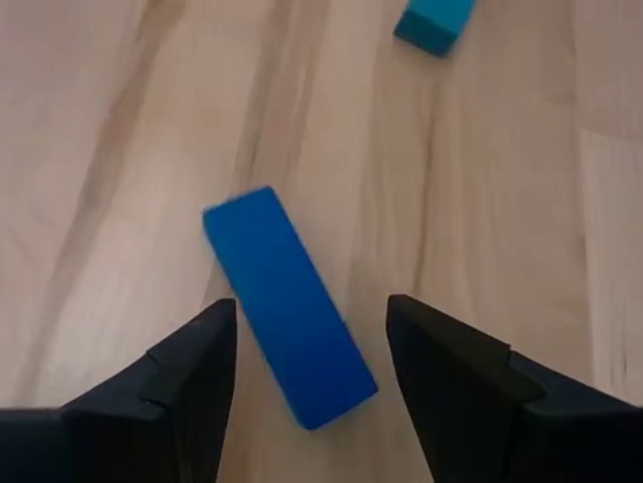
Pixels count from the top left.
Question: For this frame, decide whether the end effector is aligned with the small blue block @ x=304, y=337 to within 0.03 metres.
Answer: Yes.

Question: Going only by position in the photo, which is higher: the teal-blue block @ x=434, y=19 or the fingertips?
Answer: The teal-blue block @ x=434, y=19.

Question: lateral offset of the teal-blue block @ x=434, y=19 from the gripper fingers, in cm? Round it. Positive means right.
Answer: +6

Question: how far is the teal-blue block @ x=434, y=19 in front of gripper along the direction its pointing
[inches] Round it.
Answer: 4

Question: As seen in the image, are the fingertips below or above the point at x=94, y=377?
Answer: Above.

